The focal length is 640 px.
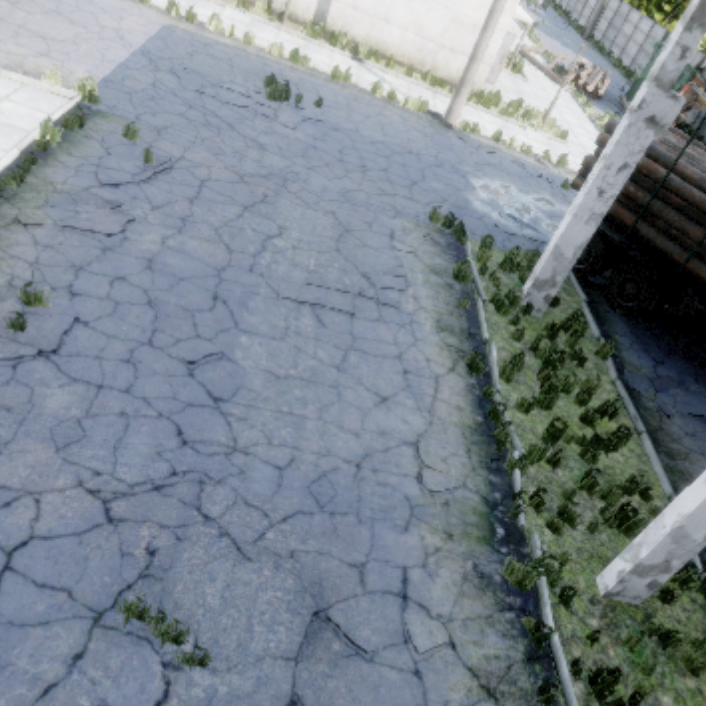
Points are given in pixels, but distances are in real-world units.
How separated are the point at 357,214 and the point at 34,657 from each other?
36.7ft

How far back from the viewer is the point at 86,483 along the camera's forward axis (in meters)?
7.18

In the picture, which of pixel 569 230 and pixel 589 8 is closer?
pixel 569 230

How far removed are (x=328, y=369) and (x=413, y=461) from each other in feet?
6.78

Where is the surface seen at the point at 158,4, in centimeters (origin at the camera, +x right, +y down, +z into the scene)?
(-601, -1082, 2134)

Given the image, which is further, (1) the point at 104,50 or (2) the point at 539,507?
(1) the point at 104,50

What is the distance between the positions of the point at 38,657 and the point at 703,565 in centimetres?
899

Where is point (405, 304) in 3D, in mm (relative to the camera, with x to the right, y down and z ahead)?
(1063, -898, 12414)

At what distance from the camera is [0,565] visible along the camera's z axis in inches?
244

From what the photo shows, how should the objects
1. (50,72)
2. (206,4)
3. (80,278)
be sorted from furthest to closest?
(206,4) → (50,72) → (80,278)

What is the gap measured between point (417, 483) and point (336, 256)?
573 cm

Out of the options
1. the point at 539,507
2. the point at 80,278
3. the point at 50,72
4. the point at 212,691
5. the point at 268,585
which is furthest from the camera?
the point at 50,72

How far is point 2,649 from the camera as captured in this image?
18.5 feet

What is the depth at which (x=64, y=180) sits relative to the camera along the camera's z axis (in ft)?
38.8

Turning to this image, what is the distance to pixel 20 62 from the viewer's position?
14.9 meters

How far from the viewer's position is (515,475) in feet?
30.7

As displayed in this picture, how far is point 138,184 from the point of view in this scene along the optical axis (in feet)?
41.2

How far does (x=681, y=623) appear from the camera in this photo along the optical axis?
8270mm

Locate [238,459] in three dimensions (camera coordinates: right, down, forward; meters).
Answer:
(-1.43, 1.38, 8.11)

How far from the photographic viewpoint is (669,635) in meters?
7.80

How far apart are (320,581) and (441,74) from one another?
24.4 meters

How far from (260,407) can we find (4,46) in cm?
1171
